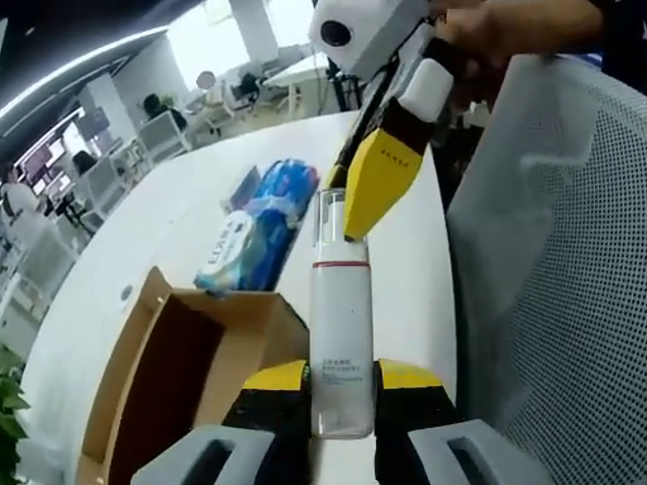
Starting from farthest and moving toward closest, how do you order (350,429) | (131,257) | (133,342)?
(131,257) → (133,342) → (350,429)

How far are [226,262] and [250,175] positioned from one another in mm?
237

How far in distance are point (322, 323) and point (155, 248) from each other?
1.880ft

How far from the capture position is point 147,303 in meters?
0.35

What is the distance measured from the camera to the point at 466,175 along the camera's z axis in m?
0.31

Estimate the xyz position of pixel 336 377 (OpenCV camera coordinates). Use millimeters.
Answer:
(5, 57, 103)

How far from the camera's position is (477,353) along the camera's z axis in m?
0.23

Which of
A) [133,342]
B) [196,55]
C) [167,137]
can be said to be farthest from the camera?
[196,55]

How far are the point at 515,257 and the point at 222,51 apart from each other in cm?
580.0

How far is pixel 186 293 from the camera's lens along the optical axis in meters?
0.27

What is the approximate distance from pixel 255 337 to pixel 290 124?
725 mm

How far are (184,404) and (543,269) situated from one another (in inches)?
15.53

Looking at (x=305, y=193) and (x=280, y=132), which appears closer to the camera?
(x=305, y=193)

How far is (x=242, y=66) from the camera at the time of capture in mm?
4064

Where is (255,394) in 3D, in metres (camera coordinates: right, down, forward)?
(-0.023, 0.051, 0.078)

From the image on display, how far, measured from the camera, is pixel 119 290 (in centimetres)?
46.9

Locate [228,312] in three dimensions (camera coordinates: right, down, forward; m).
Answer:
(-0.107, 0.077, 0.281)

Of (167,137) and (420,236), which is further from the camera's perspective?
(167,137)

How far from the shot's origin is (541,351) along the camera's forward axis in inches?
5.35

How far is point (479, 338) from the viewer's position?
23.5 centimetres

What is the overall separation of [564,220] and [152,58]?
667.3 cm

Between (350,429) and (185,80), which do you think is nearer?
(350,429)

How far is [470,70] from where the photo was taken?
0.14m
